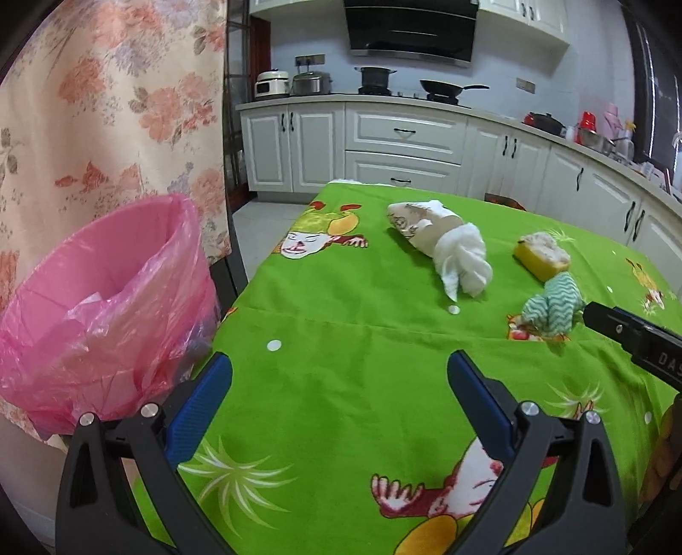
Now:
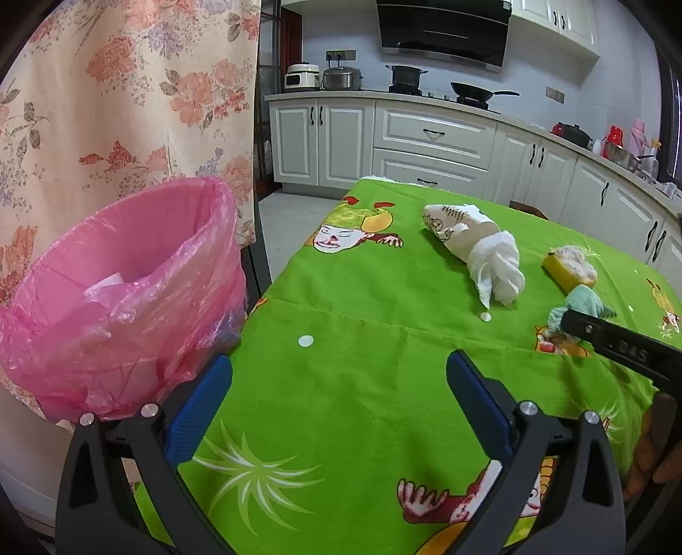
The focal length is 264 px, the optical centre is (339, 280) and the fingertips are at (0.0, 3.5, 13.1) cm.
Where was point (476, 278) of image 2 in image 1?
[441, 271]
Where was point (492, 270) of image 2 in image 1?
[457, 263]
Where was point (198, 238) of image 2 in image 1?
[162, 253]
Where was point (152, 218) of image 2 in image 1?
[127, 237]
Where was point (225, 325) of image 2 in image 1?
[196, 335]
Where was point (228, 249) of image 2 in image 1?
[194, 262]
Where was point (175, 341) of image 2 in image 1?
[148, 352]
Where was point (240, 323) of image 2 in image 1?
[211, 333]
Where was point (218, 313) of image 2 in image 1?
[188, 324]
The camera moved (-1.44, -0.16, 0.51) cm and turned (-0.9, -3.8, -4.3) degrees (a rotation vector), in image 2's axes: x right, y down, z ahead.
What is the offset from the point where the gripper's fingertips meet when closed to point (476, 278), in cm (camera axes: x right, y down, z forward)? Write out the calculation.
In image 1: (441, 271)
Lens distortion: too large to triangulate
Depth ~ 20.6 cm
Right of the camera ~ 11.9 cm
Down from the camera ~ -0.2 cm
Offset = (right, down, depth) - fingertips = (11.9, -0.2, 20.6) - (0.0, 3.5, 13.1) = (11.9, -3.7, 7.5) cm
Would the fingertips close on that exact spot? no
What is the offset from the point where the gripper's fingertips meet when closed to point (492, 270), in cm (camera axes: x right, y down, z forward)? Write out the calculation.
In image 1: (457, 263)
Lens distortion: too large to triangulate
Depth ~ 19.5 cm
Right of the camera ~ 12.8 cm
Down from the camera ~ -0.9 cm
Offset = (right, down, depth) - fingertips = (12.8, -0.9, 19.5) - (0.0, 3.5, 13.1) = (12.8, -4.4, 6.4) cm
Would the fingertips close on that exact spot? no
